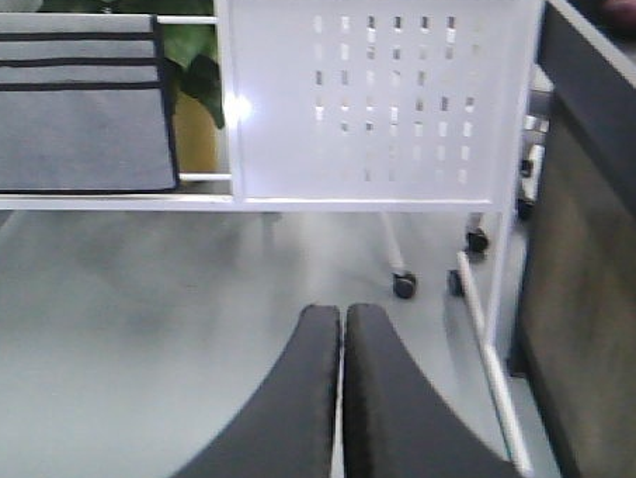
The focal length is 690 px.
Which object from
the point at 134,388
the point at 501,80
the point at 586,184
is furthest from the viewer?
the point at 134,388

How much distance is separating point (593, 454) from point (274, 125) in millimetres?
672

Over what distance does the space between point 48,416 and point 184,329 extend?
0.310m

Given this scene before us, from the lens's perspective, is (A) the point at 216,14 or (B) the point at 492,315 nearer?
(A) the point at 216,14

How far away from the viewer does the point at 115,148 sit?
1112mm

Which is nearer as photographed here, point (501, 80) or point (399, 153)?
point (501, 80)

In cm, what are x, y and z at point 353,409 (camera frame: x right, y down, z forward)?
(0.5, 2.3, 9.8)

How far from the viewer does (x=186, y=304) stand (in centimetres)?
159.3

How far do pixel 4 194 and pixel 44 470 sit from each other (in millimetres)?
469

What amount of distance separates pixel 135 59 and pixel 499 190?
24.05 inches

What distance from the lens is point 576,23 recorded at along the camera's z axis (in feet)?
2.882

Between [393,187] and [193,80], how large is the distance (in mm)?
733

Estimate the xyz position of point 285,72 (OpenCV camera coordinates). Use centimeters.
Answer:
(-5.0, -25.5, 105.5)

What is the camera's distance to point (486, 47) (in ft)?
3.345

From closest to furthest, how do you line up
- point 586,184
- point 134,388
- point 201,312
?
point 586,184, point 134,388, point 201,312

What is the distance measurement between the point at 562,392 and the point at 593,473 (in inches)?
5.61

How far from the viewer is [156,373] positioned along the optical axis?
4.650 feet

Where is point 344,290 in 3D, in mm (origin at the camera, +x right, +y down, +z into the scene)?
(62, 119, 1626)

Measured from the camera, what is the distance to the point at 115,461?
124.6 centimetres

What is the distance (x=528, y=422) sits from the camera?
4.225 ft

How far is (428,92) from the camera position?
3.491 ft

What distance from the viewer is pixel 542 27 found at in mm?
992

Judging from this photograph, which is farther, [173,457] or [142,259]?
[142,259]
